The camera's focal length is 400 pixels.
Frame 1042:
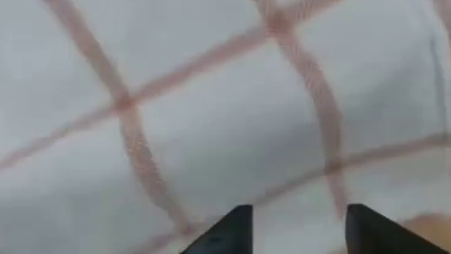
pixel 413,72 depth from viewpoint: 15.7 centimetres
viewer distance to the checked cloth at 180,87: 15.5 centimetres
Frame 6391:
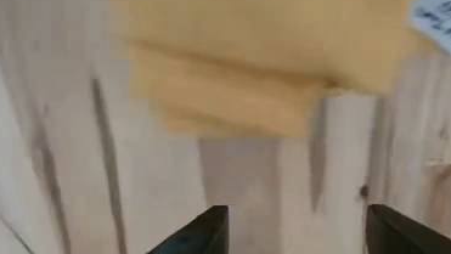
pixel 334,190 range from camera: 22.6 centimetres
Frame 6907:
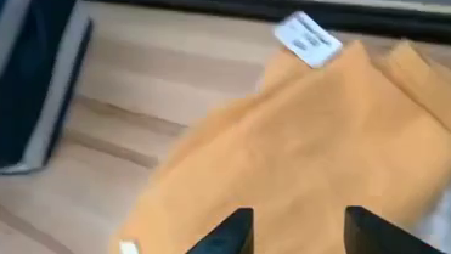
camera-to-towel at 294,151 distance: 28.8 centimetres
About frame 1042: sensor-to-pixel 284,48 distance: 15.4 centimetres
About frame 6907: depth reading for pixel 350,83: 29.1 centimetres
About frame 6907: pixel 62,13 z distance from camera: 49.9 centimetres
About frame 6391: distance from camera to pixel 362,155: 21.9 centimetres
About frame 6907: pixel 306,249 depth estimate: 25.3 centimetres
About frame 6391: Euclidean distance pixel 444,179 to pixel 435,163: 1.4 centimetres
